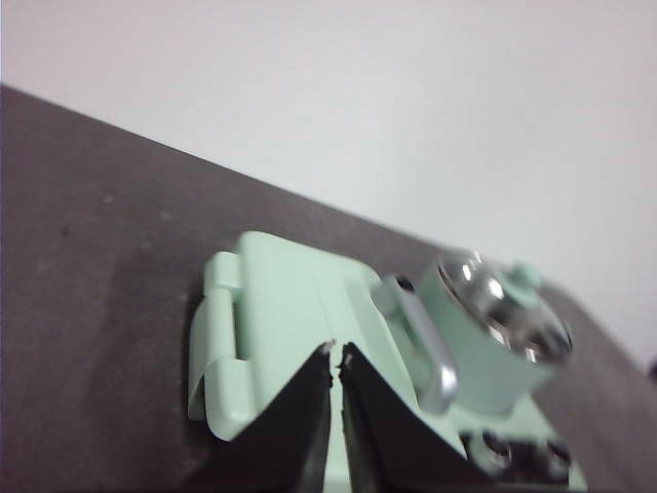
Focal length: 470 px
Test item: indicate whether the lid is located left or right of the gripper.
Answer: Right.
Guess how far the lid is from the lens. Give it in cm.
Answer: 46.2 cm.
